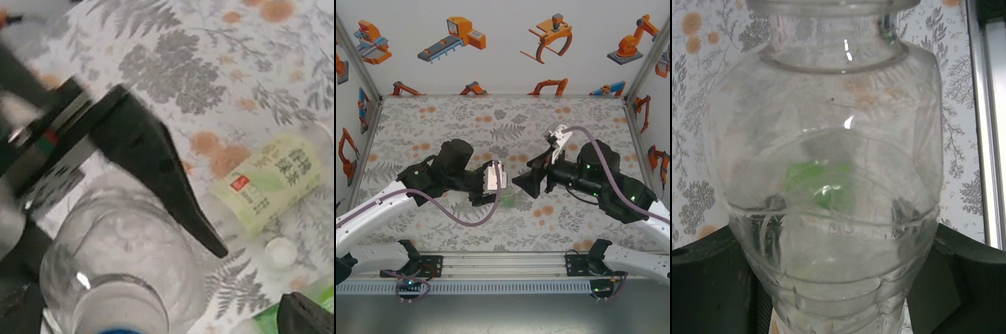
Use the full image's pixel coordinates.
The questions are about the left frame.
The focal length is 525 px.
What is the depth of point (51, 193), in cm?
22.2
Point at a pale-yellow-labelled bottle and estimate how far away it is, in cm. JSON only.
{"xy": [275, 176], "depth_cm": 47.9}
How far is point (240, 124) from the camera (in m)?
0.581
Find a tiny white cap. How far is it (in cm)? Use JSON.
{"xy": [280, 250], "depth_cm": 50.1}
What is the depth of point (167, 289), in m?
0.187
